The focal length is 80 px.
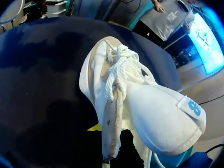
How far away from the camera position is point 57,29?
8.77 inches

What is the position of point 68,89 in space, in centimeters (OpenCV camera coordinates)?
(-10.5, 1.2, 18.2)

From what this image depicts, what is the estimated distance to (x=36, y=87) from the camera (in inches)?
5.64

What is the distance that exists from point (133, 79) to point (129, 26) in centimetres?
261.4

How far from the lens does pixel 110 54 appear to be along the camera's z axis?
107 mm

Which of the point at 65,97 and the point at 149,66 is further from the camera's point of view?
the point at 149,66

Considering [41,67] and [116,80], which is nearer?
[116,80]

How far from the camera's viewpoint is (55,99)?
0.16 metres

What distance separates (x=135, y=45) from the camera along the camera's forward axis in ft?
1.23

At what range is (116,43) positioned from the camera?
12.8 cm

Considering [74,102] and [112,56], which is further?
[74,102]

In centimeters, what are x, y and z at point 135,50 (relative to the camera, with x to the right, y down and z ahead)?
(11.0, -15.8, 35.5)

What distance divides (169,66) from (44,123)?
2.414ft

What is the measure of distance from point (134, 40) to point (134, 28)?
653 mm

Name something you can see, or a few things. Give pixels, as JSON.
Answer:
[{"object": "shoe", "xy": [138, 107]}]

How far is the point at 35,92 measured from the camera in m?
0.14

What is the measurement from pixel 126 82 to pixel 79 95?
146mm

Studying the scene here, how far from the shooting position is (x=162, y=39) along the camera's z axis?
0.72 m
